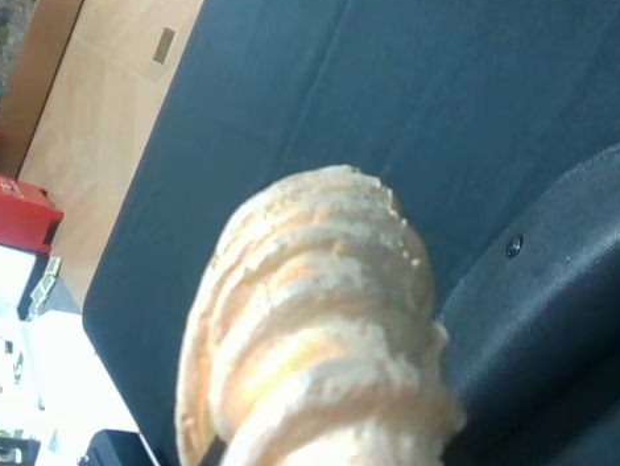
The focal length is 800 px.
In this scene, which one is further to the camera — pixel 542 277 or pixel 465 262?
pixel 465 262

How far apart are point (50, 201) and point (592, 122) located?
9.884 ft

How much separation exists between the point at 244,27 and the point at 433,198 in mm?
276

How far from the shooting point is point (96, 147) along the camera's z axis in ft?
9.692

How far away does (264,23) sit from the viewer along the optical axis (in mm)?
596

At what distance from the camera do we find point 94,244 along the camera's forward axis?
274.0 centimetres

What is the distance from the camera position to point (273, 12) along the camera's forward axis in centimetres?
59.0

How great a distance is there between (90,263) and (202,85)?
7.201 feet

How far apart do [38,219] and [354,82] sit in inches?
105.03

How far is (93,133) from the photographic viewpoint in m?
3.028

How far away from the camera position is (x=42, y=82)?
3743 millimetres

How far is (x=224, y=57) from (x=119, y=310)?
0.221 m

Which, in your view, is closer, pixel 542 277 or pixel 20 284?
pixel 542 277

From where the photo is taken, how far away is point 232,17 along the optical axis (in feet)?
2.097

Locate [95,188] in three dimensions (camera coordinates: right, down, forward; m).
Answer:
(-0.764, -0.160, 2.863)

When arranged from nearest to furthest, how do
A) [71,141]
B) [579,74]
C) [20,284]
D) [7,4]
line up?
[579,74] → [20,284] → [71,141] → [7,4]

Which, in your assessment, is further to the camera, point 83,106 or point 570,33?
point 83,106

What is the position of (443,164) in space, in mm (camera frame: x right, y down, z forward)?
(68, -35, 411)

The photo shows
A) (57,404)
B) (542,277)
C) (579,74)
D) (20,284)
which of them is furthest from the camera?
(20,284)

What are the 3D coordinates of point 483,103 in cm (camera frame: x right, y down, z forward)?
(8.6, -6.4, 39.9)

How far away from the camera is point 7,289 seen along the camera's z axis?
2.909m

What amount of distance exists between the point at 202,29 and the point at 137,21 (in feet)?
8.010

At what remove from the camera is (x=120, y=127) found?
2.824 metres
